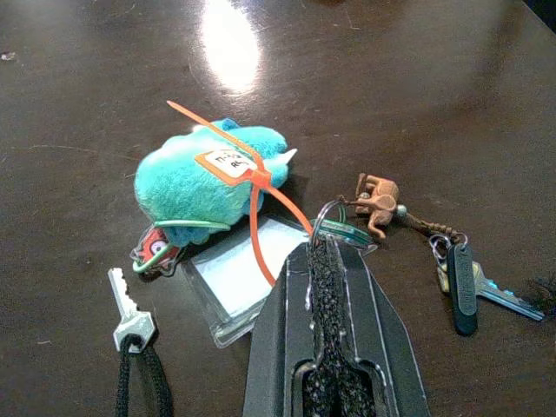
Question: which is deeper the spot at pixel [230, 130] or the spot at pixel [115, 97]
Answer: spot at pixel [115, 97]

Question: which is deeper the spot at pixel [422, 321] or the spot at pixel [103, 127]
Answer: spot at pixel [103, 127]

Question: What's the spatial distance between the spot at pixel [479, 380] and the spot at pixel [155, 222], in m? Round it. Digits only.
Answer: 0.17

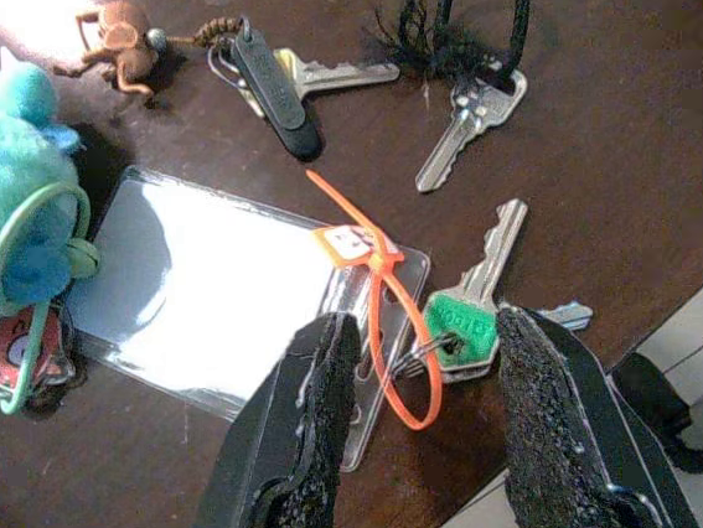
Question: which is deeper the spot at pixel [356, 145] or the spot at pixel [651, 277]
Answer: spot at pixel [356, 145]

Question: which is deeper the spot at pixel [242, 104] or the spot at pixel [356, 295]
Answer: spot at pixel [242, 104]

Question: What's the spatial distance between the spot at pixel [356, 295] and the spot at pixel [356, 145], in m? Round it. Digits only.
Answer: 0.05

